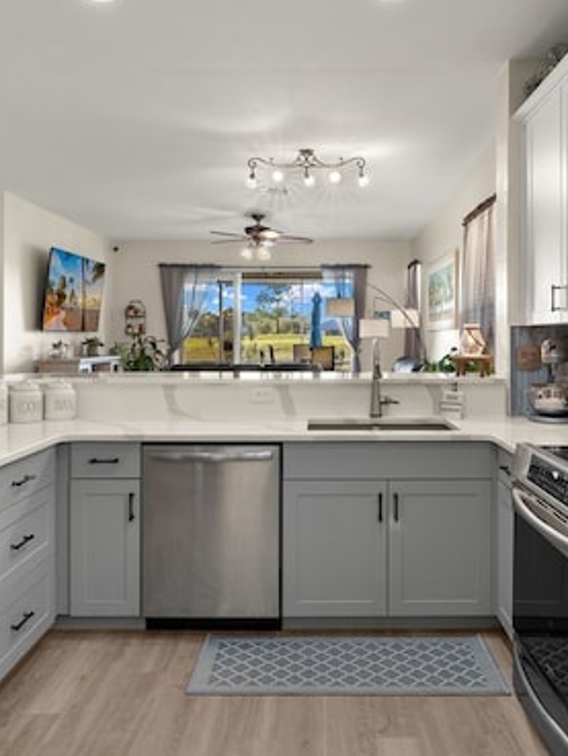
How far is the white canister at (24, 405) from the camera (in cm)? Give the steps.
Opposite edges: (26, 380), (26, 423)
True size ~ 20.2 cm
Size in pixels = 423 - 380 = 43 px
Focal length ~ 700 px
Depth = focal length * true size / size in pixels = 700 * 20.2 / 43 = 328.8 cm
